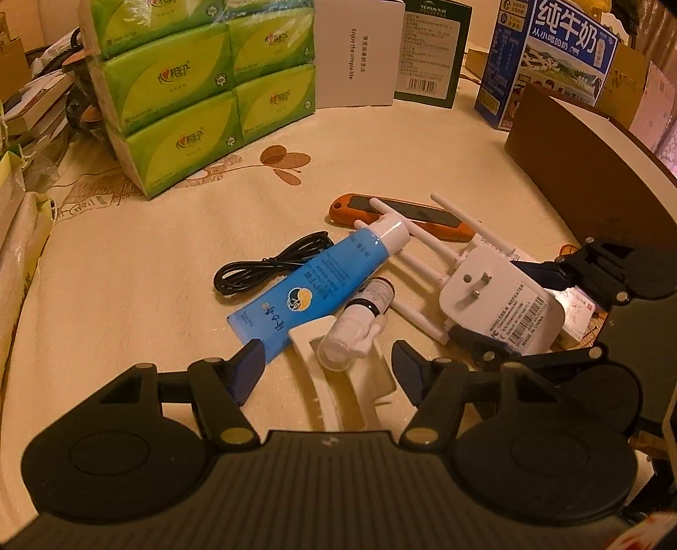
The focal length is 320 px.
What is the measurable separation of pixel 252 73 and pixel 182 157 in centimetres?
12.4

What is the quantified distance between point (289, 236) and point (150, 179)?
0.166 metres

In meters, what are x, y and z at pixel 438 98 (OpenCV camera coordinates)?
(0.190, -0.297, 0.471)

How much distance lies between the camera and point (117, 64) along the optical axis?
0.183m

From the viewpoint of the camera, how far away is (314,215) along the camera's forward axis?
0.288m

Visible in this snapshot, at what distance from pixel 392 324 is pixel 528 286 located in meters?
0.101

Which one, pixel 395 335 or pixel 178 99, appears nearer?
pixel 395 335

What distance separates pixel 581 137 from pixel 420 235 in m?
0.256

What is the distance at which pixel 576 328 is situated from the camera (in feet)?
0.618

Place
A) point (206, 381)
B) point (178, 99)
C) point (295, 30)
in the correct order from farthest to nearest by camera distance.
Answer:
point (295, 30), point (178, 99), point (206, 381)

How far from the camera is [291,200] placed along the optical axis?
0.299 meters

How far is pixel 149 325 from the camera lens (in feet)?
0.688

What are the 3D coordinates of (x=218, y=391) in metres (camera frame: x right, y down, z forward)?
(-0.030, 0.034, 0.078)

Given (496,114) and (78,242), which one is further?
(496,114)

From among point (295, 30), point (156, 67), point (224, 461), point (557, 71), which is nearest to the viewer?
point (224, 461)

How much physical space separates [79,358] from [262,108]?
33.2 centimetres

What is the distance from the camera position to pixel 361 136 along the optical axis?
385 mm

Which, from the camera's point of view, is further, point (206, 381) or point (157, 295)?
point (157, 295)

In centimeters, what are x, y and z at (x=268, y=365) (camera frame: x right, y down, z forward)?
(-4.0, 6.4, 19.8)

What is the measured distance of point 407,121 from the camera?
428 mm

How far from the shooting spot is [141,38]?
0.603ft

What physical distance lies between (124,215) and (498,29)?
0.619 metres

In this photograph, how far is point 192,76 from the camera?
24.9cm
